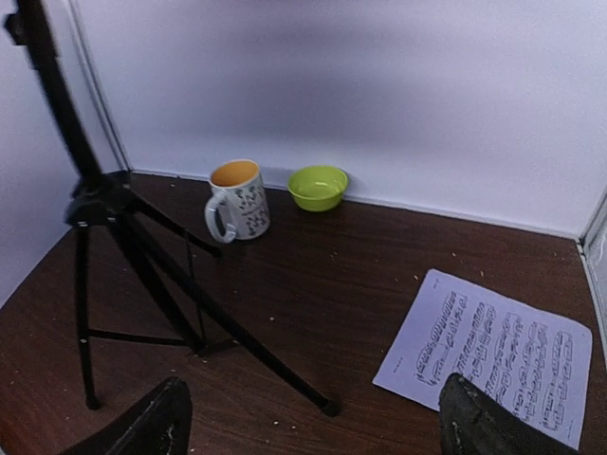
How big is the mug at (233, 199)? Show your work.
Real size ≈ 13.6 cm
Opposite edges: (226, 163), (241, 239)
Apparent size = √((241 - 226)² + (239 - 163)²) = 77 px
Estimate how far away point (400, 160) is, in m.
0.564
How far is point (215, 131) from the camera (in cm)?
66.3
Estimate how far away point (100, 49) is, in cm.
61.0
